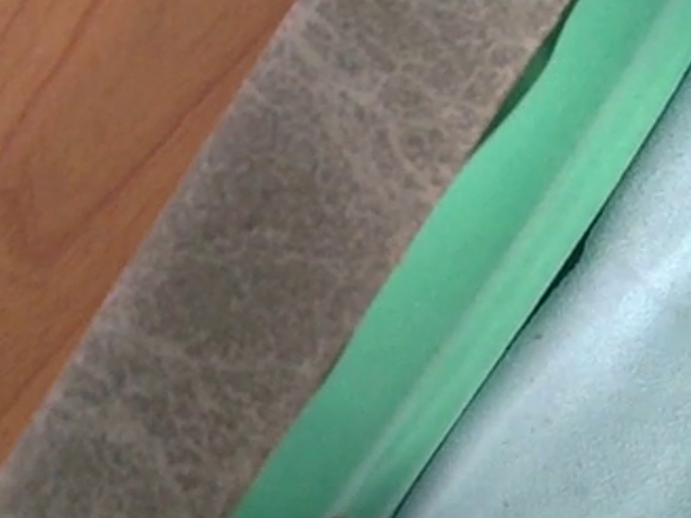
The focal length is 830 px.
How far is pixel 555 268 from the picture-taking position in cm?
12.2

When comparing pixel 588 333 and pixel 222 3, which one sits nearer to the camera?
pixel 588 333

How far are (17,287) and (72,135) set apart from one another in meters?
0.03

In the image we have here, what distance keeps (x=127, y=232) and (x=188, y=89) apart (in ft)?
0.09

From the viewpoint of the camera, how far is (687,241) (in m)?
0.12

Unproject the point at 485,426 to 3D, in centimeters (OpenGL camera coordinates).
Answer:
(2.1, -2.5, -12.2)

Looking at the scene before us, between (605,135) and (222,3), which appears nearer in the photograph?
(605,135)

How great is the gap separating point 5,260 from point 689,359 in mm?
122

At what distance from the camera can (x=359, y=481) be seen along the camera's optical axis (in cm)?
11.5

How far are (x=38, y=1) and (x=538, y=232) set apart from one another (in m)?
0.11

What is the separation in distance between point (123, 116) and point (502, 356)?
0.275 ft

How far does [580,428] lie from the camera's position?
121 mm

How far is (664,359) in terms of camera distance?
0.12m

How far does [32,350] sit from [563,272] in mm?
96

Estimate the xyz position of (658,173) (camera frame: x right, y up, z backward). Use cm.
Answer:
(4.7, 1.3, -12.1)

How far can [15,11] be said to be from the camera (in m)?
0.17

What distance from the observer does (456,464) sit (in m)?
0.12

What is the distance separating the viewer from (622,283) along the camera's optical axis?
0.12 meters

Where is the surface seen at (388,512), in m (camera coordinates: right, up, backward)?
(0.007, -0.038, -0.121)

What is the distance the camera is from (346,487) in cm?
11.4
